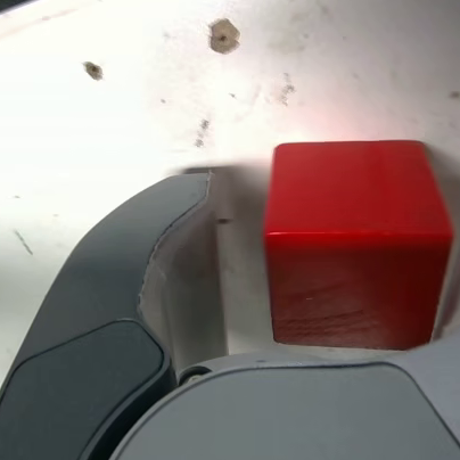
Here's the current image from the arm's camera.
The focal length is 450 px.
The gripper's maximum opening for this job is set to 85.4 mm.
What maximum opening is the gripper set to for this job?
85.4 mm
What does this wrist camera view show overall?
A glossy red cube sits on a pale, scuffed surface that has a few small holes and dark marks. Grey gripper parts fill the bottom and lower left of the view, with one finger curving up to the left of the cube.
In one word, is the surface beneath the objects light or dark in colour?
Light
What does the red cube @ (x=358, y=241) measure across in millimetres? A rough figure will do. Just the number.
37
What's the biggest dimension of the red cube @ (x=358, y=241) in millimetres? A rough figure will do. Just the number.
54
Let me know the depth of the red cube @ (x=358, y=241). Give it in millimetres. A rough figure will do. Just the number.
92
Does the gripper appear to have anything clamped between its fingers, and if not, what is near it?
It doesn't appear to have anything clamped, but a red cube is right next to it.
